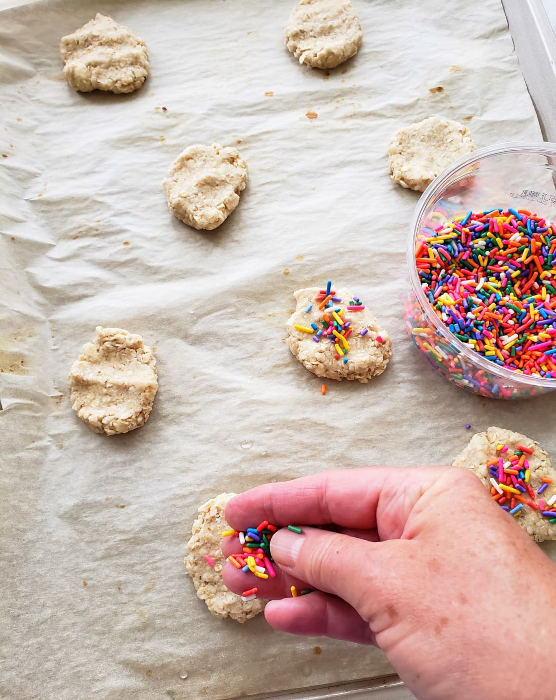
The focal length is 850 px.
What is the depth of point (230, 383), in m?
0.465
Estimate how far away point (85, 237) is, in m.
0.494
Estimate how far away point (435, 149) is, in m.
0.504
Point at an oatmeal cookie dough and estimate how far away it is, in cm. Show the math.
Location: (210, 573)
Edge pixels: (201, 506), (228, 617)
Apparent size = √((228 - 201)² + (617 - 506)²) = 114 px
Actual size ≈ 5.8 cm
Distance from the camera = focal length × actual size / apparent size = 850 × 5.8 / 114 = 43.2 cm
